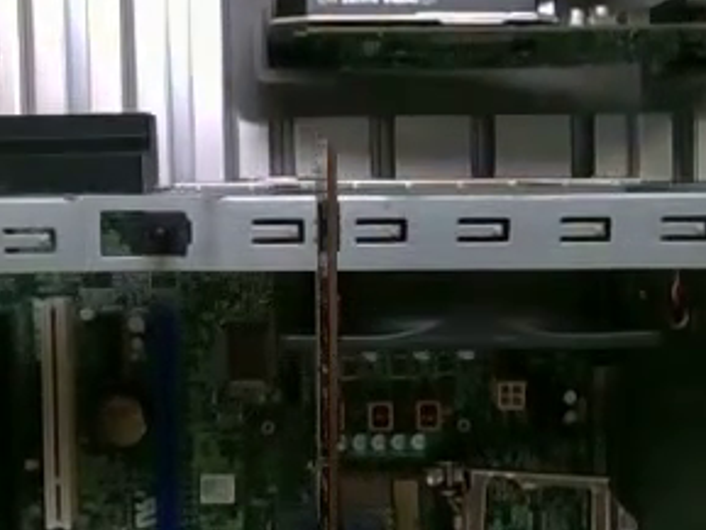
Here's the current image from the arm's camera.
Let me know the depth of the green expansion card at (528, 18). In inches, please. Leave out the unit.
11.8
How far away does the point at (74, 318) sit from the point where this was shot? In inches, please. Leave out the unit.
14.1
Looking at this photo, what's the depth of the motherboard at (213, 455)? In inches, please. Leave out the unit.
14.5
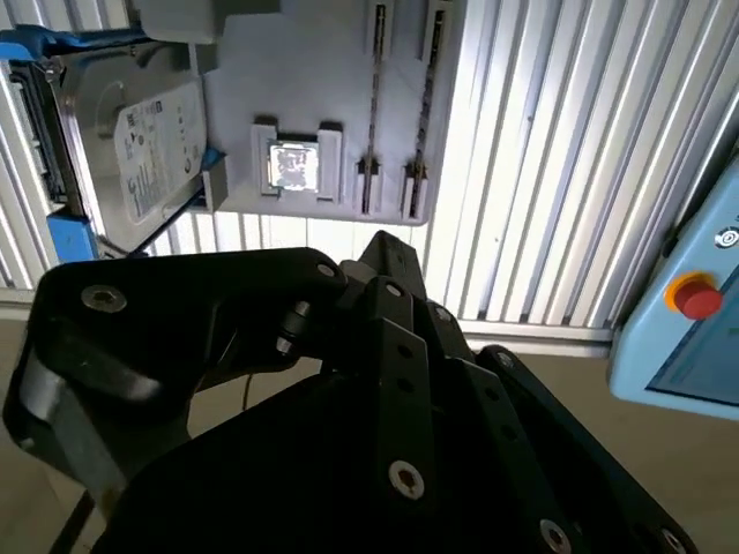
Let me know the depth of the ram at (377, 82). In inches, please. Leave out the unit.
12.3
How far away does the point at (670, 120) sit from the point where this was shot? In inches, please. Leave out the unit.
12.9
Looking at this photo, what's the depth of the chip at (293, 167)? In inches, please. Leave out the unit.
13.2
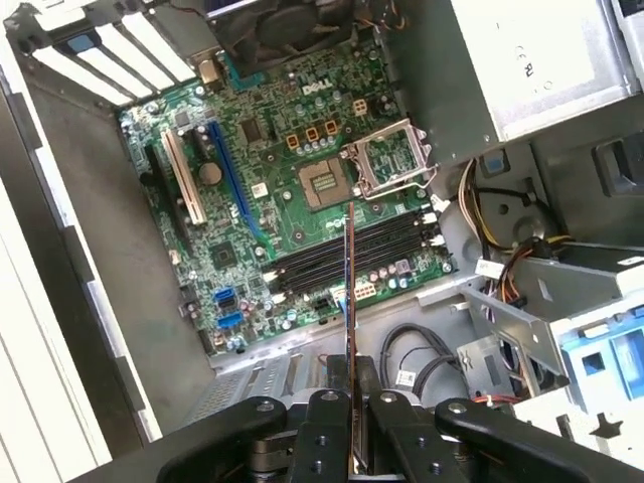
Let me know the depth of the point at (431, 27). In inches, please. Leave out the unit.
10.0
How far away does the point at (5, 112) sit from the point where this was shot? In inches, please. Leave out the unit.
8.2
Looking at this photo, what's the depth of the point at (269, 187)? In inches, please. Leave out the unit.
14.3
